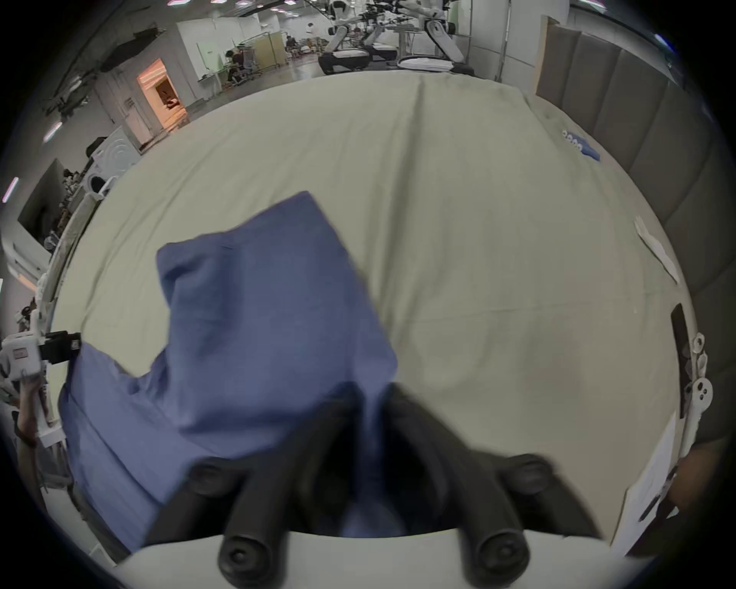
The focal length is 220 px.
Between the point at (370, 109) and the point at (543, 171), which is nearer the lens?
the point at (543, 171)

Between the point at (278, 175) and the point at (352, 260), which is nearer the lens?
the point at (352, 260)

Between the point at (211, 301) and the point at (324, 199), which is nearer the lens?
the point at (211, 301)

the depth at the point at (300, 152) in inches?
7.9 in

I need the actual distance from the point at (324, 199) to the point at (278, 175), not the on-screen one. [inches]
2.9 in

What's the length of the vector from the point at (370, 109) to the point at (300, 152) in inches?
5.7 in

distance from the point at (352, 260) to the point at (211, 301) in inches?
4.0 in

